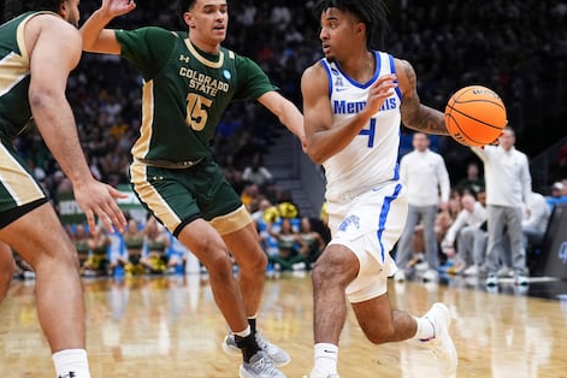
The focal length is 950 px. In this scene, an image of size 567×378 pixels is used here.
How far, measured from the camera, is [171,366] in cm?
606

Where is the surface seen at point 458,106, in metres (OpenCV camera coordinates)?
(0.95, -0.45, 5.16)

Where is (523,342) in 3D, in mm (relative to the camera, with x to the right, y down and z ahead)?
(1716, 1100, 6794)

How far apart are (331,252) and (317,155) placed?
1.58 ft

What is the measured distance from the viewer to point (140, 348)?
23.0 feet

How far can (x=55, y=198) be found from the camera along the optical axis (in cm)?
1849

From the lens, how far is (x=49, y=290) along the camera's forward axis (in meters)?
3.72

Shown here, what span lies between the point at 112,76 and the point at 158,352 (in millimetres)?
18661

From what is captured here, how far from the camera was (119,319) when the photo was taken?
9.19m

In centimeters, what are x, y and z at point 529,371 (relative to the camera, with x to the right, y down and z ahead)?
(143, 106, 551)

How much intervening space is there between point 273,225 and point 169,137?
11977mm

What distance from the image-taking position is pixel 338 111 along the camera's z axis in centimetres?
494

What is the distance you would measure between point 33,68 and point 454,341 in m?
4.17

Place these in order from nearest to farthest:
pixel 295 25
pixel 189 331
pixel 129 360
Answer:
1. pixel 129 360
2. pixel 189 331
3. pixel 295 25

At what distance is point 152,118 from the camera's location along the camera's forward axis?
5.64 meters

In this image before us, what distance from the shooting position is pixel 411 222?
13.6 m

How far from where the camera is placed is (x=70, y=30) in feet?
12.9

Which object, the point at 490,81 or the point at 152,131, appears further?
the point at 490,81

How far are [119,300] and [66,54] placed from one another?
26.2 ft

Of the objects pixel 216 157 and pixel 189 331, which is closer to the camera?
pixel 189 331

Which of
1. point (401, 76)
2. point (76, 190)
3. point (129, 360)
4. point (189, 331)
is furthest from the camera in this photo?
point (189, 331)

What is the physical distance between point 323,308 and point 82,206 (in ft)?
4.76
